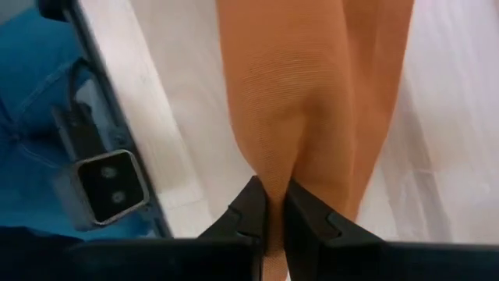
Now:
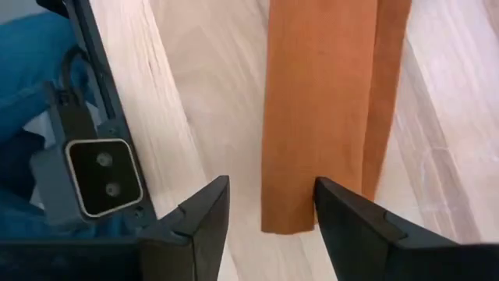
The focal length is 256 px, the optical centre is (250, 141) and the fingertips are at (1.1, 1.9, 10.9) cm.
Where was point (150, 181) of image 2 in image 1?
[154, 180]
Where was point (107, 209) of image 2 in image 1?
[114, 215]
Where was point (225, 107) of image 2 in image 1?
[209, 117]
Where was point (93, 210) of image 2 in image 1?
[101, 218]
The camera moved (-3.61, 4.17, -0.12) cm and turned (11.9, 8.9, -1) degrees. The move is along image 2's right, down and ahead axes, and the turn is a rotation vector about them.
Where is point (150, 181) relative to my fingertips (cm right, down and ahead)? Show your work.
In image 1: (154, 180)
Lens distortion: small
Corrected for the turn = (154, 180) rotated by (-11.9, -8.9, 1) degrees = (97, 240)
Disparity in y = 240 - 181 = 59 px
Pixels from centre = 240 - 141 = 99 px
Depth = (focal length · move down - pixels from centre · move ahead) / disparity = (256 · 4.17 - 99 · (-0.12)) / 59 = (1067.52 - (-11.88)) / 59 = 1079.4 / 59 = 18.3 cm
Right of the camera = (x - centre x) · depth / focal length = (150 - 250) · 18.3 / 256 = -7.1 cm
Down from the camera = (y - centre y) · depth / focal length = (181 - 141) · 18.3 / 256 = 2.9 cm
Offset = (right, down, depth) - fingertips = (-7.1, 2.9, 18.3) - (1.1, 1.9, 10.9) = (-8.2, 1.0, 7.4) cm
Between the fingers? no
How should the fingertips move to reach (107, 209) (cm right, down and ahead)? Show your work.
In image 1: (114, 215)
Lens distortion: small
Corrected for the turn = (114, 215) rotated by (-11.9, -8.9, 1) degrees = (39, 286)
Disparity in y = 286 - 209 = 77 px
Pixels from centre = 286 - 141 = 145 px
Depth = (focal length · move down - pixels from centre · move ahead) / disparity = (256 · 4.17 - 145 · (-0.12)) / 77 = (1067.52 - (-17.4)) / 77 = 1084.92 / 77 = 14.1 cm
Right of the camera = (x - centre x) · depth / focal length = (107 - 250) · 14.1 / 256 = -7.9 cm
Down from the camera = (y - centre y) · depth / focal length = (209 - 141) · 14.1 / 256 = 3.7 cm
Offset = (right, down, depth) - fingertips = (-7.9, 3.7, 14.1) - (1.1, 1.9, 10.9) = (-9.0, 1.8, 3.2) cm
Between the fingers? no
